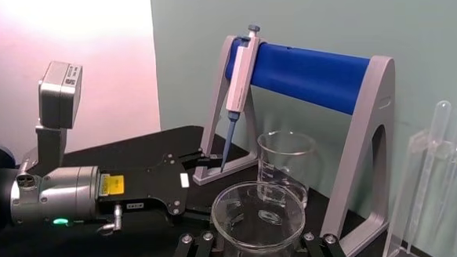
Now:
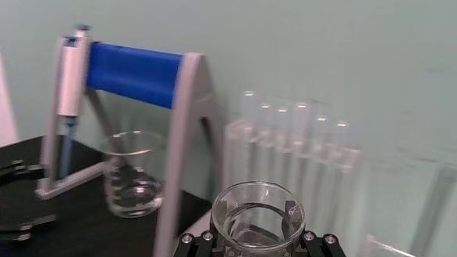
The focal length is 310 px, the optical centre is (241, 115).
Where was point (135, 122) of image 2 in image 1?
[280, 123]
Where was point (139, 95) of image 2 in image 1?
[309, 97]
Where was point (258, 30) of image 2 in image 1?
[453, 33]
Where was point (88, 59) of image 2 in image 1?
[256, 59]
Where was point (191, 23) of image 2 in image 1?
[363, 25]
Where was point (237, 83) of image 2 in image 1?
[413, 91]
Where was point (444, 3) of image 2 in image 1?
out of view
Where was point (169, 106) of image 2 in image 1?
[346, 111]
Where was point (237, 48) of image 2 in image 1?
[419, 54]
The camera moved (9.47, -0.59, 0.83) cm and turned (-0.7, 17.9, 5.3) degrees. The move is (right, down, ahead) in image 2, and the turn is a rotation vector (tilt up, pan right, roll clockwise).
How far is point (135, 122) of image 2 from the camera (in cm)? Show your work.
Same point in image 1: (280, 123)
Lens distortion: small
Without the rotation = (280, 123) rotated by (0.7, -17.9, -5.3) degrees = (183, 120)
Parallax in x = 183 − 135 = 48 px
Pixels from centre = 183 − 241 = -58 px
Depth = (focal length × move right − pixels from centre × move ahead) ÷ parallax = (310 × 9.47 − (-58) × 0.83) ÷ 48 = (2935.7 − (-48.14)) ÷ 48 = 2983.84 ÷ 48 = 62.2 cm
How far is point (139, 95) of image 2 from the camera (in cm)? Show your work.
Same point in image 1: (309, 97)
Lens distortion: small
Without the rotation = (309, 97) rotated by (0.7, -17.9, -5.3) degrees = (209, 92)
Parallax in x = 209 − 139 = 70 px
Pixels from centre = 209 − 241 = -32 px
Depth = (focal length × move right − pixels from centre × move ahead) ÷ parallax = (310 × 9.47 − (-32) × 0.83) ÷ 70 = (2935.7 − (-26.56)) ÷ 70 = 2962.26 ÷ 70 = 42.3 cm
